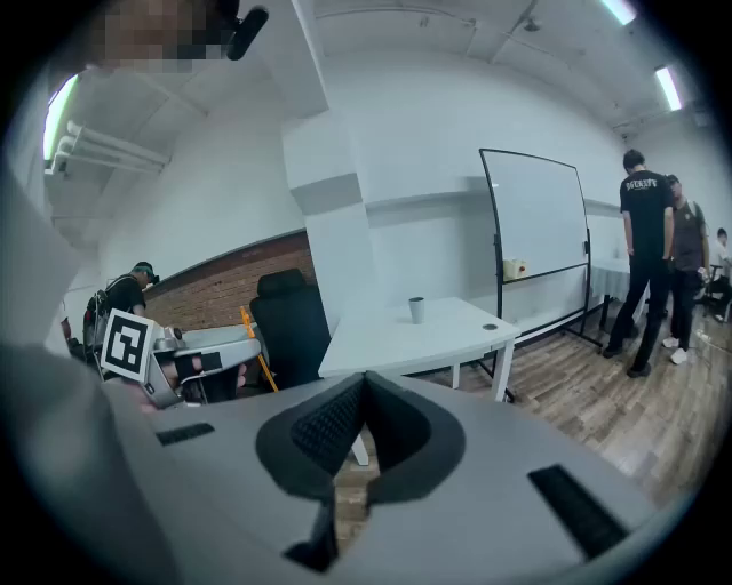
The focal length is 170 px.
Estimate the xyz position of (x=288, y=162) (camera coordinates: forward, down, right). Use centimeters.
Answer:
(83.5, -76.0, -46.0)

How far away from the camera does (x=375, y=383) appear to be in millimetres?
92

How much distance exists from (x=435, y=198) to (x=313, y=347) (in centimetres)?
138.6

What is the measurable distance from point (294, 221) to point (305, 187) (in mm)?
295

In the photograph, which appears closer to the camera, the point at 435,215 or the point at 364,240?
the point at 364,240

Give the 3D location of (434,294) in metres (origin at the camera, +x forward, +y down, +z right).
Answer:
(1.283, 0.027, 0.522)

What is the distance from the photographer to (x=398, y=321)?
2.943 ft

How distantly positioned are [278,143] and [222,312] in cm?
158.9

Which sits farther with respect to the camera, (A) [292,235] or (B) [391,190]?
(A) [292,235]

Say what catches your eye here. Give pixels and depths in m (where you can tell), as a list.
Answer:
- cup (418, 310): 0.795 m
- whiteboard (536, 218)

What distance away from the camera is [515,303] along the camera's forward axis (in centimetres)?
125.9

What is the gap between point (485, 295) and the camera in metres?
1.26

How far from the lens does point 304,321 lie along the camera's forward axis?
45.01 inches

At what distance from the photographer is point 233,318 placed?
141.0 centimetres

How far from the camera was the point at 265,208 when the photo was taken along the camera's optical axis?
1.09 m

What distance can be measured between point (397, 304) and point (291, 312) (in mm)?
781

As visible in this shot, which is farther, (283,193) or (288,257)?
(288,257)

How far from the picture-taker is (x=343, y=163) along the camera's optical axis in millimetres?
831
